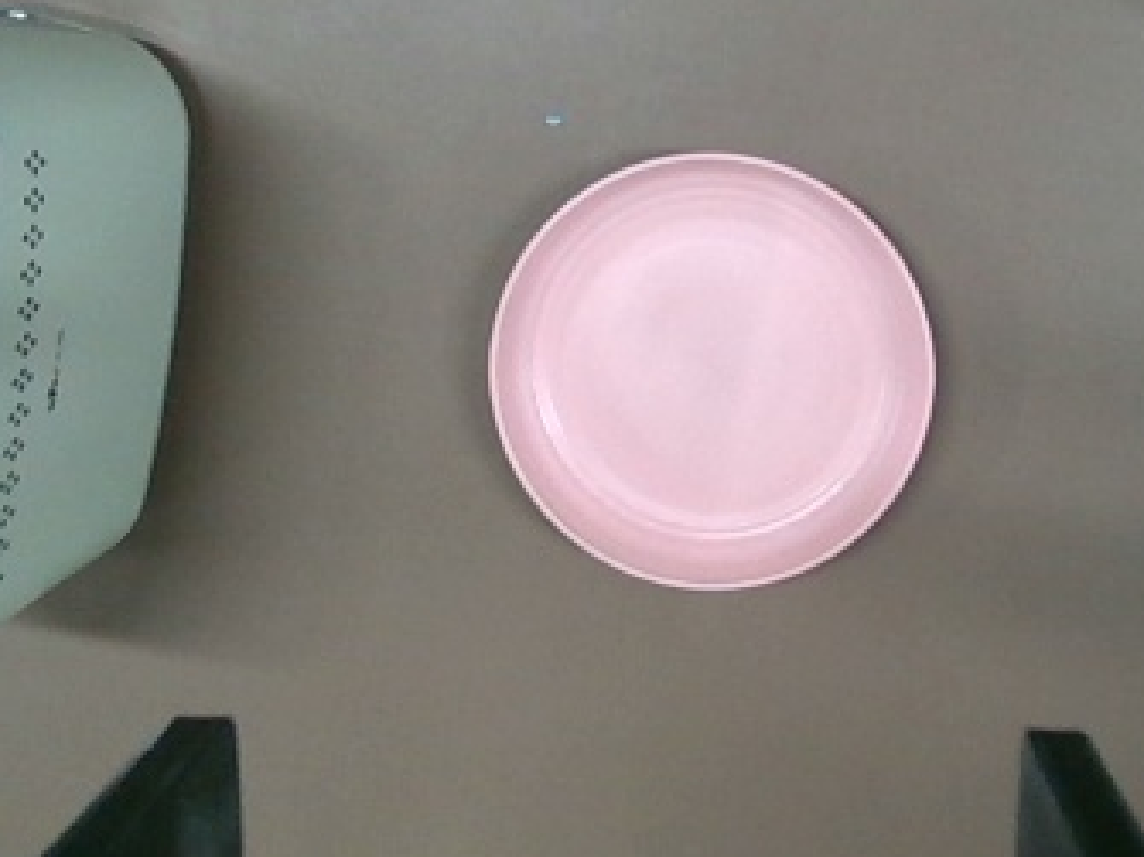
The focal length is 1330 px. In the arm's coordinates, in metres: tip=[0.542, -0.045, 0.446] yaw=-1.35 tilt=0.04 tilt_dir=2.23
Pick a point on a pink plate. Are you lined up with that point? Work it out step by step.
Pink plate: pixel (715, 336)
Going straight down, the gripper lands at: (729, 333)
Offset right in the image: about -0.006 m
Offset up in the image: about -0.001 m
Image right, in the arm's axes = (cos(yaw), sin(yaw)) = (cos(-1.35), sin(-1.35)) = (0.219, -0.976)
Image up, in the arm's axes = (-sin(yaw), cos(yaw)) = (0.976, 0.219)
Move = offset right * image right + offset up * image up = -0.006 * (0.219, -0.976) + (-0.001) * (0.976, 0.219) = (-0.002, 0.006) m
Goal = tip + move = (0.542, -0.045) + (-0.002, 0.006) = (0.540, -0.039) m
Distance to move = sqrt((-0.002)^2 + 0.006^2) = 0.006 m
Lined up (within 0.02 m)? 0.006 < 0.02, so yes
